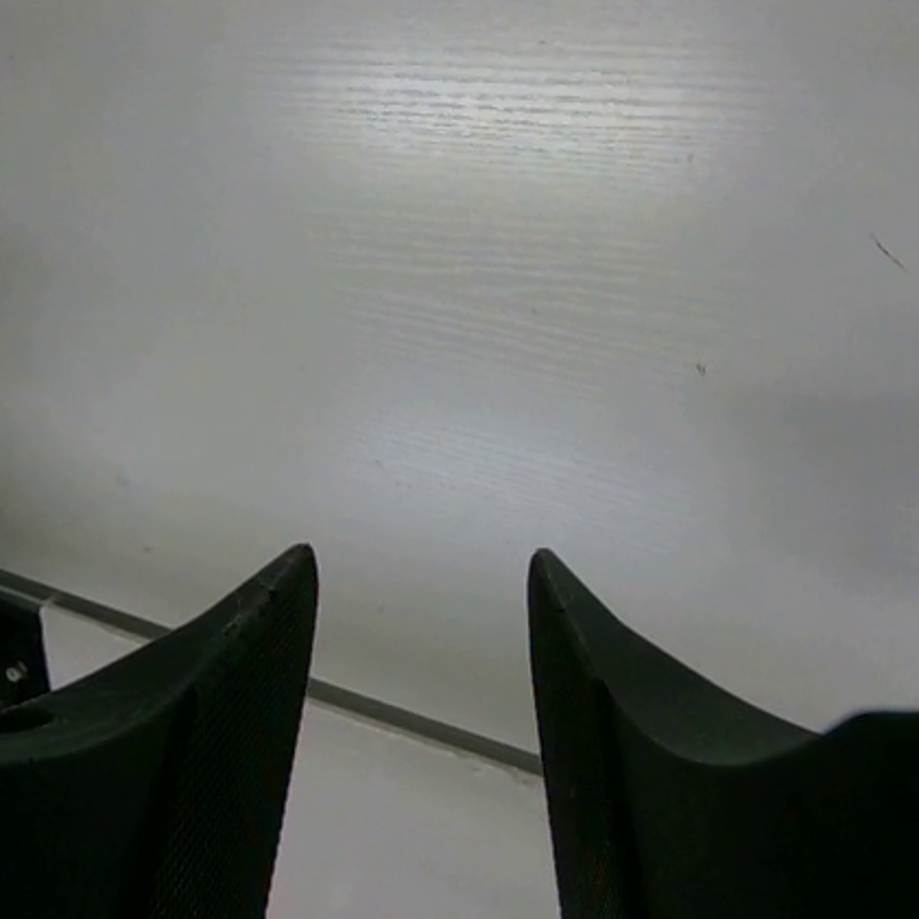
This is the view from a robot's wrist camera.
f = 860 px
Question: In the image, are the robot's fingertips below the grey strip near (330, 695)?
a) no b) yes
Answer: a

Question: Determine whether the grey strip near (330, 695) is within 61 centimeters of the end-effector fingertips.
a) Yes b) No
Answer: a

